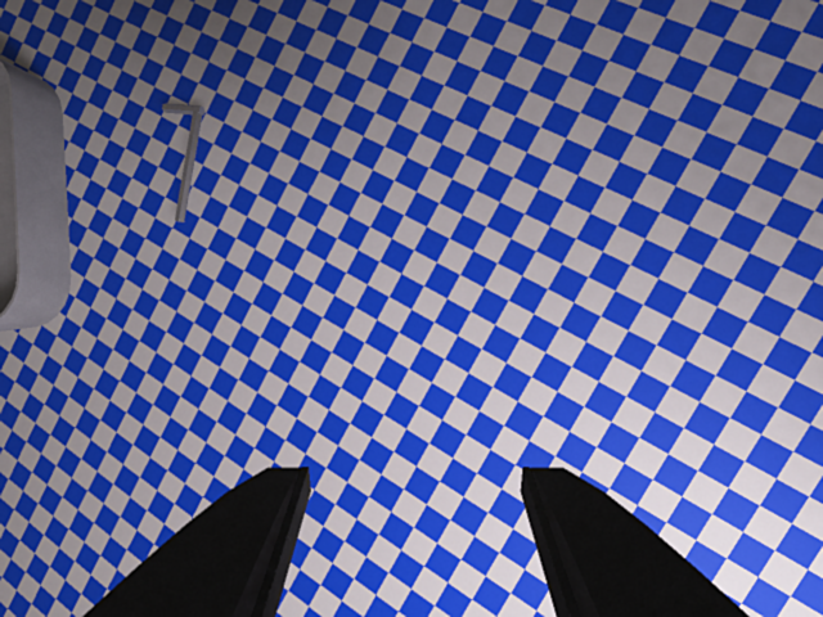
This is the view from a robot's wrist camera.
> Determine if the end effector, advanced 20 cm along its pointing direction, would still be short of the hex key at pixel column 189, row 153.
Yes
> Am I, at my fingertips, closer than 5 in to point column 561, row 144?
No
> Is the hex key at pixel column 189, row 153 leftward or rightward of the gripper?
left
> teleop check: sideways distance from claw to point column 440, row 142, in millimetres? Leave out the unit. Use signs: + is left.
-15
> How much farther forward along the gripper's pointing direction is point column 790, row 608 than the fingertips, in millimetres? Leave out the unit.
96
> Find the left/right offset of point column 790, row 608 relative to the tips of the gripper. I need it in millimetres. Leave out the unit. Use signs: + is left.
-182
